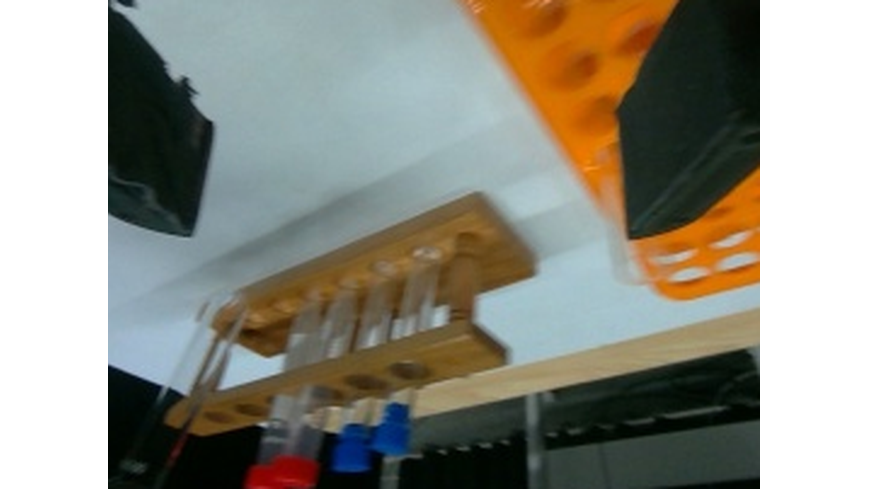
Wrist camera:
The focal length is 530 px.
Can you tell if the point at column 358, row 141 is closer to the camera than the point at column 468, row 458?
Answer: Yep.
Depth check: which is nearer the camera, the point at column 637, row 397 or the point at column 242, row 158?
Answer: The point at column 242, row 158.
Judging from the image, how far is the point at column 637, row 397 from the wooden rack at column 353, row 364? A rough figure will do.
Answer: 196cm.
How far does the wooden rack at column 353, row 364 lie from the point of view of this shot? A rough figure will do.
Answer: 26cm.
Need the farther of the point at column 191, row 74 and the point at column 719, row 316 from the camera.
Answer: The point at column 719, row 316.
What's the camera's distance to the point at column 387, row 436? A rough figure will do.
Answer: 24cm.
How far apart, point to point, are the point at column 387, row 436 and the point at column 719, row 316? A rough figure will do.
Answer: 25cm.
